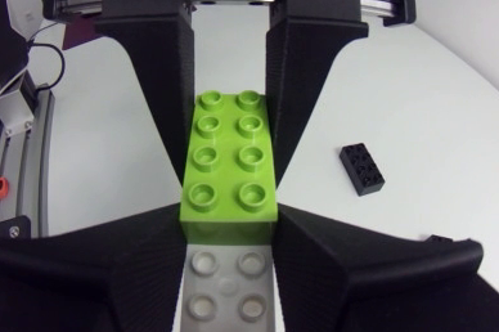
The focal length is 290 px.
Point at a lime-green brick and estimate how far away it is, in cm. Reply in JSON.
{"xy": [228, 216], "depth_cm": 9.3}
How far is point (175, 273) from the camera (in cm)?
8.3
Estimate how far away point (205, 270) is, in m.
0.092
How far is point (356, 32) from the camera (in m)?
0.093
